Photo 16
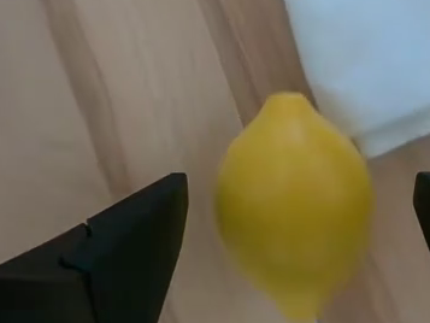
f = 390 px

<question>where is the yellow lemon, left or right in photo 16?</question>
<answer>right</answer>
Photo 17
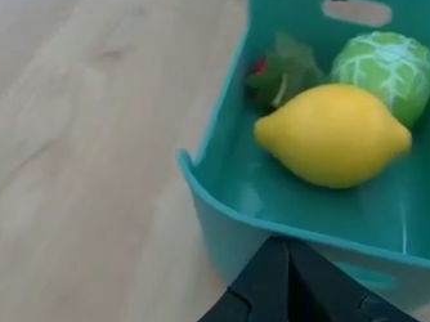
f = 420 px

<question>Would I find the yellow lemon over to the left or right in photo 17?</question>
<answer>right</answer>
